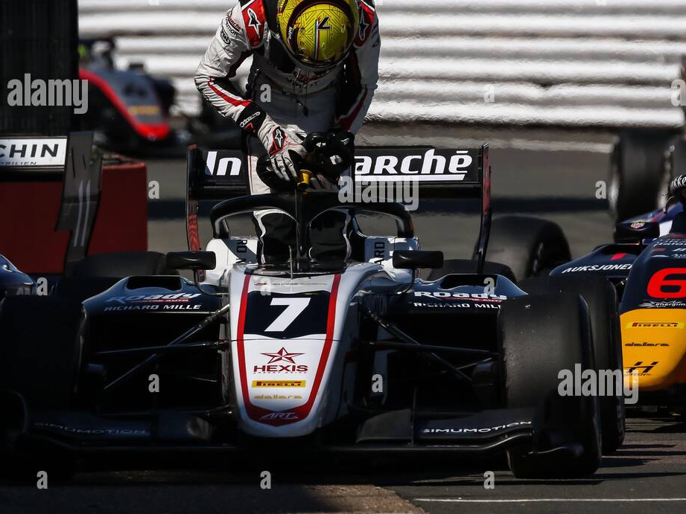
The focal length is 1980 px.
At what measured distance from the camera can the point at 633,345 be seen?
326 inches

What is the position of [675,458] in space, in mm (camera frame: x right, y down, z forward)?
(1221, 742, 7254)

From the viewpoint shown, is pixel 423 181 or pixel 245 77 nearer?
pixel 423 181

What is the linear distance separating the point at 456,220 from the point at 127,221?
420 centimetres

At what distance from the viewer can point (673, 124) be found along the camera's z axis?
65.1ft

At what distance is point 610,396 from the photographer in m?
7.01

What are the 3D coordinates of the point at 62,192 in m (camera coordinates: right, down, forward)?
(-1.46, -0.34, 10.30)

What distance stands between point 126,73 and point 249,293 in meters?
13.7

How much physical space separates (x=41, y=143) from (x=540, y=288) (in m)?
4.32

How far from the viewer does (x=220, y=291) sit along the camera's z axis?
7027 mm

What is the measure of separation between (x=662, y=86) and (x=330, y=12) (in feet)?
41.8

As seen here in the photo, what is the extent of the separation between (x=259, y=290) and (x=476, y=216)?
8.90 meters

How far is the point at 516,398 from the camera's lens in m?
6.50

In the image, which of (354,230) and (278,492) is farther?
(354,230)

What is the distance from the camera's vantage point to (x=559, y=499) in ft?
20.1

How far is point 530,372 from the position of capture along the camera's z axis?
6.50 metres

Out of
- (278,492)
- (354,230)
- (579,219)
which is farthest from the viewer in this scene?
(579,219)

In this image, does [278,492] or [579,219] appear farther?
[579,219]

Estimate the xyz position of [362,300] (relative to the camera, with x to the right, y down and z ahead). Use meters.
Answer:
(0.07, 0.15, 6.78)

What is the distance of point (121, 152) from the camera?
19.9 m

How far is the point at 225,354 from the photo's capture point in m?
6.62

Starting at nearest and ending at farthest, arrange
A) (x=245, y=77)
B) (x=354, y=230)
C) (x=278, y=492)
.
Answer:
(x=278, y=492), (x=354, y=230), (x=245, y=77)

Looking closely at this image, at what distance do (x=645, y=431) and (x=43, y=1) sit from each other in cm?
537
